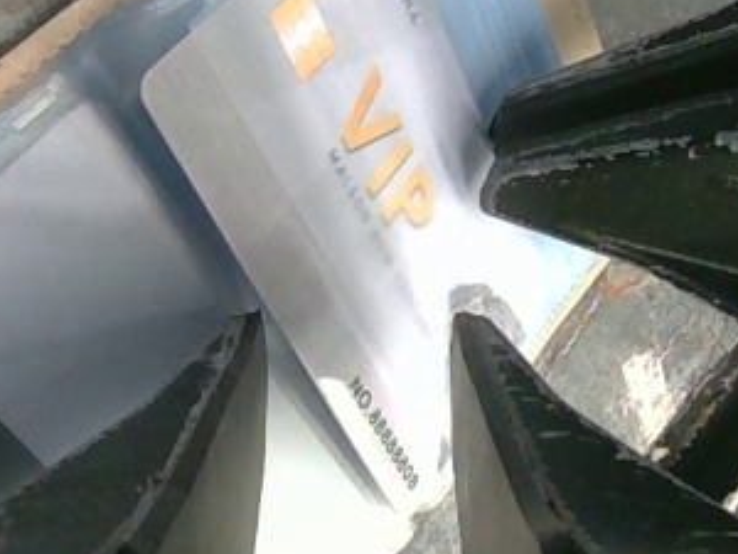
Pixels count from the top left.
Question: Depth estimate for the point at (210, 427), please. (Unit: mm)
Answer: 104

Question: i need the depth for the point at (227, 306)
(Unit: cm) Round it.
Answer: 16

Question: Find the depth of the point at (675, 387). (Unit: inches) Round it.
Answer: 9

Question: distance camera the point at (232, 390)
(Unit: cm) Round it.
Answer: 12

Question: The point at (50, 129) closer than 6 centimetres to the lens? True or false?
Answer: False

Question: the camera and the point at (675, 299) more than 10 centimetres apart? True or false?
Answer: True

